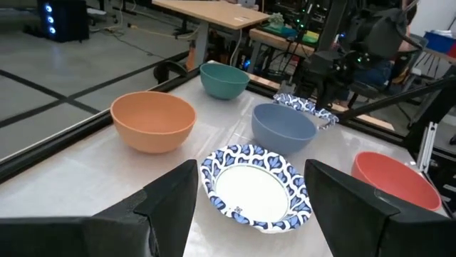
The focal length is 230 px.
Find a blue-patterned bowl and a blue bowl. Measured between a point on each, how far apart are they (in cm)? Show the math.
Blue-patterned bowl: pixel (254, 185), depth ≈ 42.4 cm
Blue bowl: pixel (295, 132), depth ≈ 54.6 cm
Gap in the image plane ≈ 14.6 cm
Depth gap = 54.6 - 42.4 = 12.2 cm
Straight-line distance = √(gap in the image plane² + depth gap²) = √(14.6² + 12.2²) = 19.0 cm
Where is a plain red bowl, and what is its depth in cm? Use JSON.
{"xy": [377, 170], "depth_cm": 49.9}
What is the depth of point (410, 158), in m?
0.69
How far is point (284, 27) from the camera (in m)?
2.15
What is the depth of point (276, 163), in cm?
44.8
